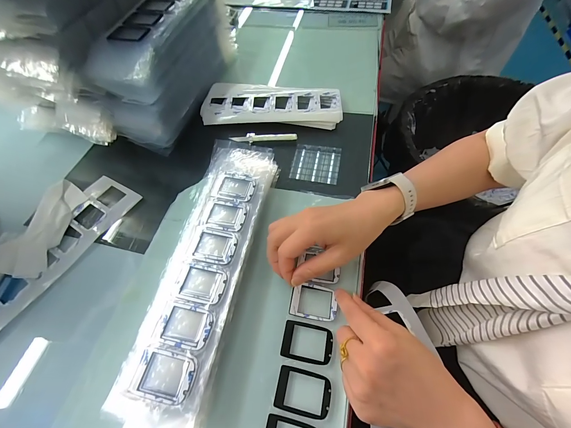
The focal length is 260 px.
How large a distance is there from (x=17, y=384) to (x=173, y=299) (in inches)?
7.67

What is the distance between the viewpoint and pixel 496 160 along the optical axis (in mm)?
307

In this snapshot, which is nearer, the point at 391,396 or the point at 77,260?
the point at 391,396

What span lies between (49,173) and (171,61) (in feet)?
1.06

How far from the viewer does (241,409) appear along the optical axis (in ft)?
0.80

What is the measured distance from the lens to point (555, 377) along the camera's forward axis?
17.6cm

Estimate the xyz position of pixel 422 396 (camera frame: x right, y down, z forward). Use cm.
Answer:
(10.5, 14.1, 19.8)

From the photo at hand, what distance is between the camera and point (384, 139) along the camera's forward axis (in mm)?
872

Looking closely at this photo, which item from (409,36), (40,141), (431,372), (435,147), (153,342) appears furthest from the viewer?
(435,147)

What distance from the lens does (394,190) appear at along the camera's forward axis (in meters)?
0.28

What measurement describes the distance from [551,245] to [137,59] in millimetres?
466

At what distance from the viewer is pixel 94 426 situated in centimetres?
24.3

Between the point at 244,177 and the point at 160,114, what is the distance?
175 mm

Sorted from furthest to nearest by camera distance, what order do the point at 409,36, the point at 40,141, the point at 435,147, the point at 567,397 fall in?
the point at 435,147 → the point at 409,36 → the point at 40,141 → the point at 567,397

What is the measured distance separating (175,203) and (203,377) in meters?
0.23

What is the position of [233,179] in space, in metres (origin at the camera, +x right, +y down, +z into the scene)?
(-0.067, -0.044, 0.329)

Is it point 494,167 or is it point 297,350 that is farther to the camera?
point 494,167

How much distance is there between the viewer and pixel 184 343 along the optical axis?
236 mm

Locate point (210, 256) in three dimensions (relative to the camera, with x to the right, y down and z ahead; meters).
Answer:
(-0.081, 0.046, 0.278)

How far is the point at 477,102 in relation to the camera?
2.774 ft

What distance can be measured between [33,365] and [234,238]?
0.843 feet

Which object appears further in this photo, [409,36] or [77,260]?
[409,36]

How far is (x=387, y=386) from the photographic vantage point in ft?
0.67
